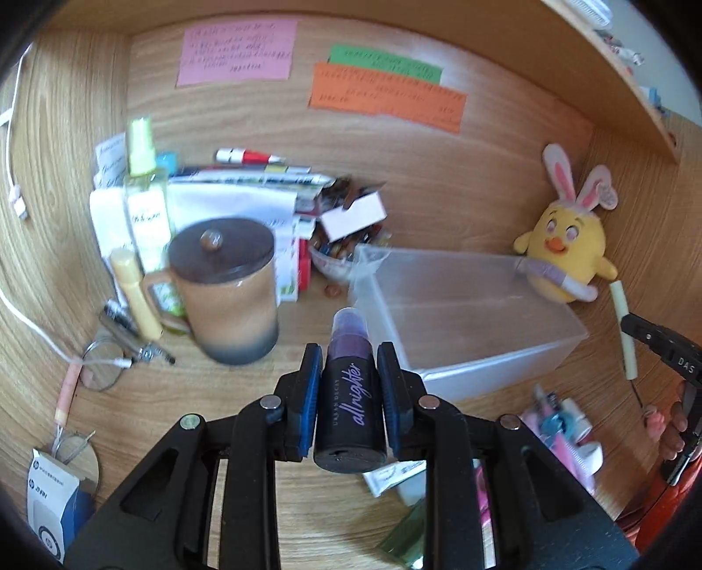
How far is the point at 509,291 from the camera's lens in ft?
1.20

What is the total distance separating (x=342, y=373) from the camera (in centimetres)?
9.4

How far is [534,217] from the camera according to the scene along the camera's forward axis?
424mm

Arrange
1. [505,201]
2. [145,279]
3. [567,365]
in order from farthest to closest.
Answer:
[505,201], [567,365], [145,279]

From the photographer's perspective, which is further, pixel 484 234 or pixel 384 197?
pixel 484 234

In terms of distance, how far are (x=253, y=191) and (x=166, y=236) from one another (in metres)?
0.08

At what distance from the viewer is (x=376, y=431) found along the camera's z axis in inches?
2.91

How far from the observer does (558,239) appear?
13.34 inches

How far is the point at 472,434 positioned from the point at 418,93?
36.7 centimetres

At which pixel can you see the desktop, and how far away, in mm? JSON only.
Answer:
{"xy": [145, 408], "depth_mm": 172}

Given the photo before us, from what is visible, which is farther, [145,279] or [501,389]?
[501,389]

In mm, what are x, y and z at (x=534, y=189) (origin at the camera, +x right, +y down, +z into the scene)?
(336, -171, 386)

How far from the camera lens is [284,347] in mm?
262

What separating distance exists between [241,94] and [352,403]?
0.34 metres

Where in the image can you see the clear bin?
(496,355)

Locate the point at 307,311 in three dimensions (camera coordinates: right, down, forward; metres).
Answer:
(-0.049, 0.033, 0.307)

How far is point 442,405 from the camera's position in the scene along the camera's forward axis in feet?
0.24

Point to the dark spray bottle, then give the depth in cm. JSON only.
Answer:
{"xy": [349, 404], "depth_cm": 8.0}

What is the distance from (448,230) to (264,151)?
0.31m

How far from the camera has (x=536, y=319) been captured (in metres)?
0.31
